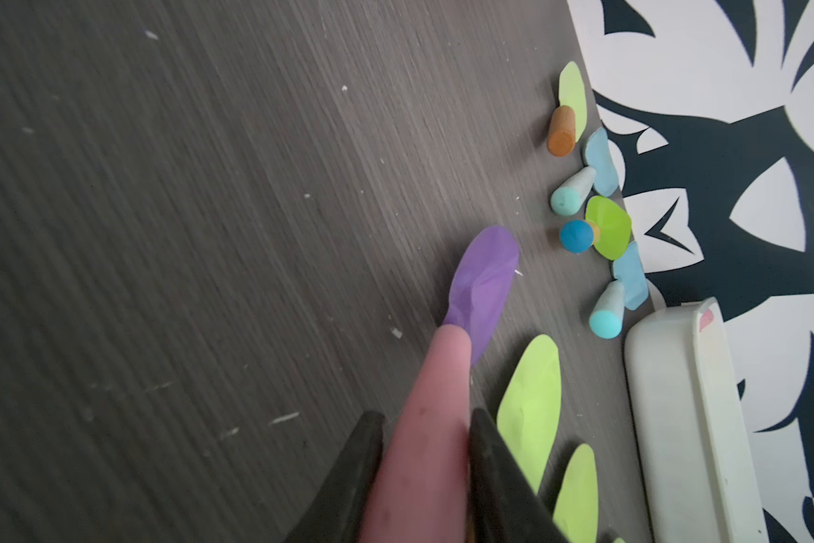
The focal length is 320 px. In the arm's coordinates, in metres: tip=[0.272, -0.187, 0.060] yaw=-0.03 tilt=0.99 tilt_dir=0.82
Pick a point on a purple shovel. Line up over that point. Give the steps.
Purple shovel: pixel (484, 277)
Going straight down, the gripper lands at: (337, 402)
Error right in the image ≈ 0.066 m
Error up in the image ≈ 0.051 m
Image right, in the arm's axes = (cos(yaw), sin(yaw)) = (cos(-0.03), sin(-0.03)) = (1.000, -0.030)
Image up, in the arm's axes = (-sin(yaw), cos(yaw)) = (0.030, 1.000)
Move = error right × image right + error up × image up = 0.066 × (1.000, -0.030) + 0.051 × (0.030, 1.000) = (0.068, 0.049) m
Target = tip + move = (0.272, -0.187) + (0.068, 0.049) = (0.340, -0.138) m
Distance to move = √(0.068² + 0.049²) = 0.084 m
Lined up already (within 0.02 m)? 0.084 ≥ 0.02, so no
